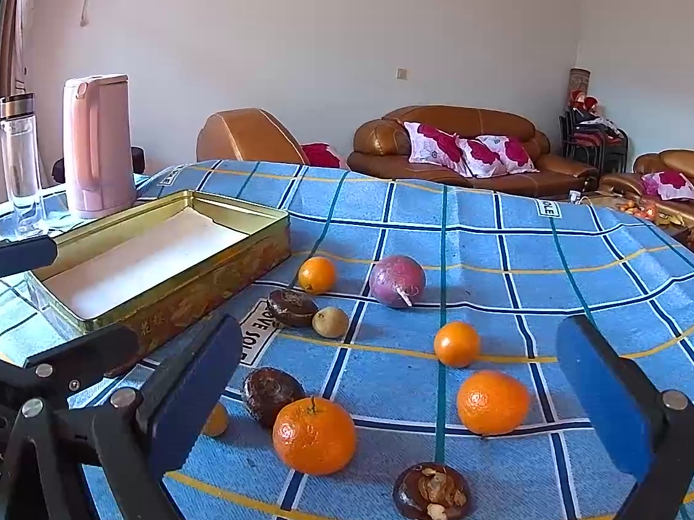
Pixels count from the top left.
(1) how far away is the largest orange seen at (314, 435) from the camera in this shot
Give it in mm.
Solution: 164
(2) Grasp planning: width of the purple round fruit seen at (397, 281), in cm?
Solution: 5.0
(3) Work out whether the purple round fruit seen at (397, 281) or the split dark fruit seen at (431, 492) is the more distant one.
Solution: purple round fruit
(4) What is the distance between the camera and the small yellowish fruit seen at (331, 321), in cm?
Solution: 29.0
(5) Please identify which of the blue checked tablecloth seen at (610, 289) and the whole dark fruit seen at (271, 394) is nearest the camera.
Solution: whole dark fruit
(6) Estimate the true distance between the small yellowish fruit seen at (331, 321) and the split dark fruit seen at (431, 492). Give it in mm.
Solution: 167
